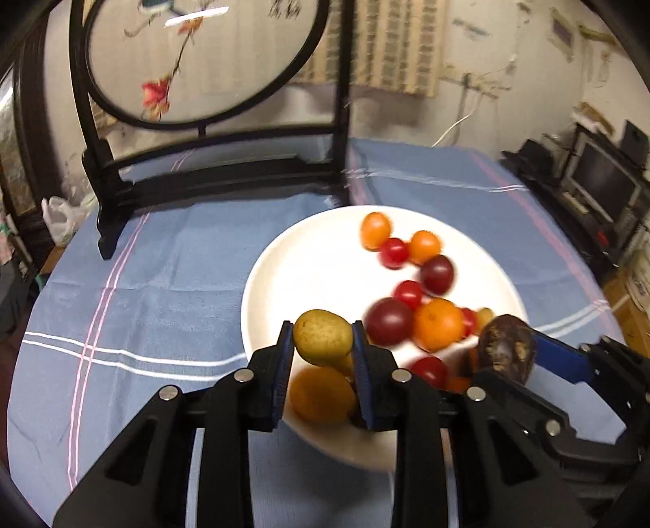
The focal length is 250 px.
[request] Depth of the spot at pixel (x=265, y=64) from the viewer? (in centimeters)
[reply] 20.1 centimeters.
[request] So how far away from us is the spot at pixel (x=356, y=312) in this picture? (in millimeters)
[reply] 211 millimeters.
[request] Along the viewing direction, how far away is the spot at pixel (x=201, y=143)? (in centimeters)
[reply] 24.9 centimeters.
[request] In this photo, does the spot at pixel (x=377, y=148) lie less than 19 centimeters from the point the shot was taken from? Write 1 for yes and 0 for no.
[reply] 0
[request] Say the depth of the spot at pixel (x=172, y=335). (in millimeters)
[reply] 190 millimeters.
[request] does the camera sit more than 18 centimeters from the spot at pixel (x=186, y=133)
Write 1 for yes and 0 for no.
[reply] 1
